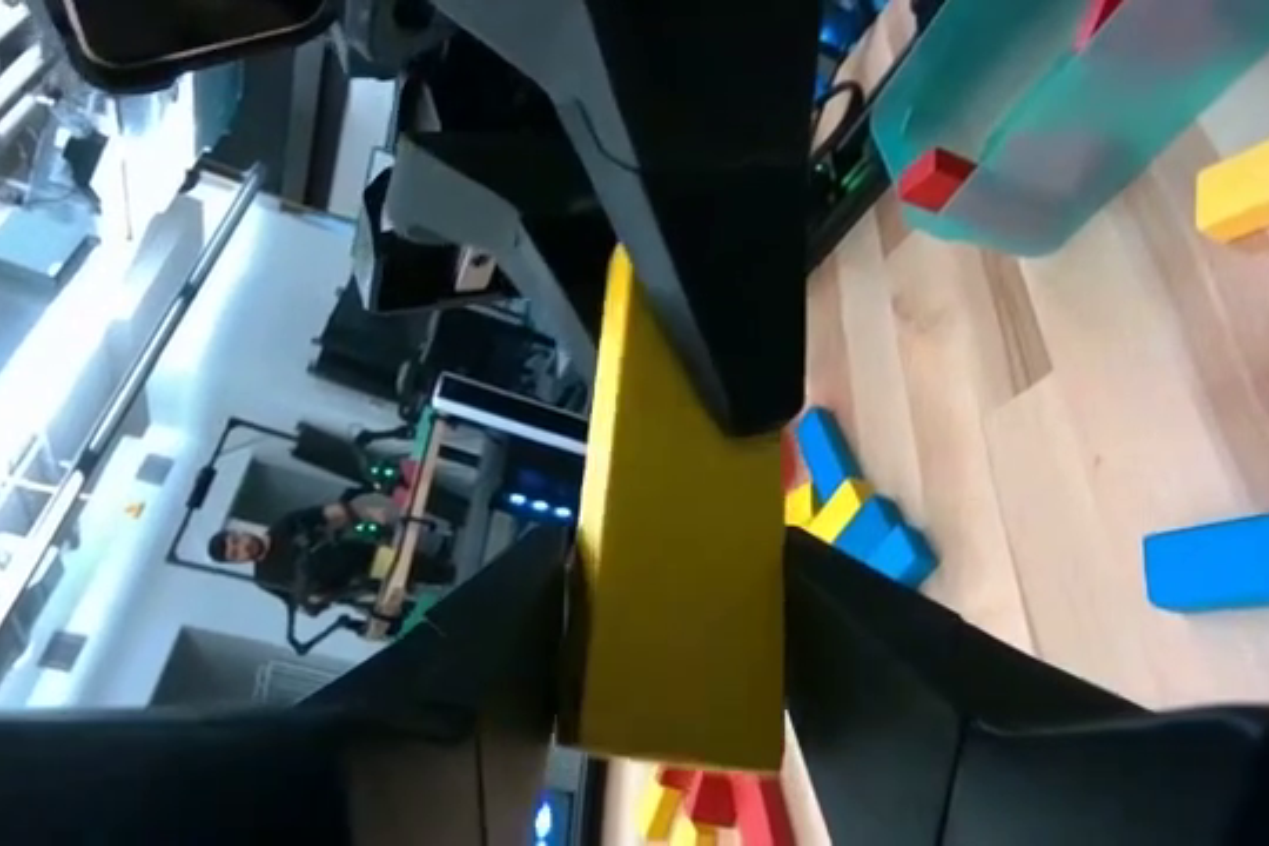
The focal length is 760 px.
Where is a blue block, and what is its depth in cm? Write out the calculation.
Position in the image: (1263, 560)
Edges: (1242, 519), (1250, 606)
Size in the image = √((1250 − 1242)² + (606 − 519)²) = 87 px
Physical size ≈ 2.7 cm
Distance = focal length × physical size / size in the image = 760 × 2.7 / 87 = 23.6 cm
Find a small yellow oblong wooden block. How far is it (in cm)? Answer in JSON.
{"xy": [835, 515], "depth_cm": 44.6}
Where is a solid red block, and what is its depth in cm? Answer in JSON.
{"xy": [938, 172], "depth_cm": 33.9}
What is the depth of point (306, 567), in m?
3.379
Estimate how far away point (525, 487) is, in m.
3.682
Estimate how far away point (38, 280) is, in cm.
331.2
